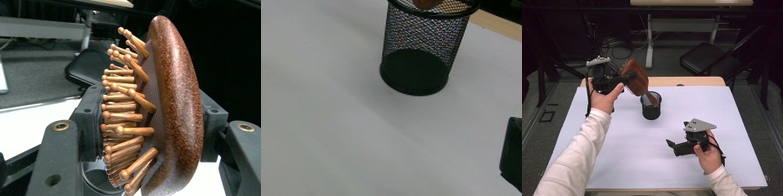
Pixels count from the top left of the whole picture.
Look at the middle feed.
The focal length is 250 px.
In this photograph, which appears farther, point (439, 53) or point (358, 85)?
point (358, 85)

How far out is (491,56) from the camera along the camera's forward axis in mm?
356

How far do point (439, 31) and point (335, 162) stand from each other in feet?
0.49

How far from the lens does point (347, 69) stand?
0.30 meters

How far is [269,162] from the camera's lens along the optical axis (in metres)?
0.20

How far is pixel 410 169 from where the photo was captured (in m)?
0.22

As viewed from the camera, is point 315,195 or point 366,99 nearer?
point 315,195

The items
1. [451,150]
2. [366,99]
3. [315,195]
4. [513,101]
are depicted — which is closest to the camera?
[315,195]

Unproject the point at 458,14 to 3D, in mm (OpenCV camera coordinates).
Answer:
(55, -70, 221)

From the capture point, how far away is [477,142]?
0.820 ft

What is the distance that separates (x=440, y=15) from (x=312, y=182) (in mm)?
176

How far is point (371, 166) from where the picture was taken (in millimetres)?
216

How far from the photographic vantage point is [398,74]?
0.27m

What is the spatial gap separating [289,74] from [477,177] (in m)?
0.23

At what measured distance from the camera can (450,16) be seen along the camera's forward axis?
0.22 m

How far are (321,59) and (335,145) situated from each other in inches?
5.31

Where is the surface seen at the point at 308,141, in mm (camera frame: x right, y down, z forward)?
(-78, 41, 225)
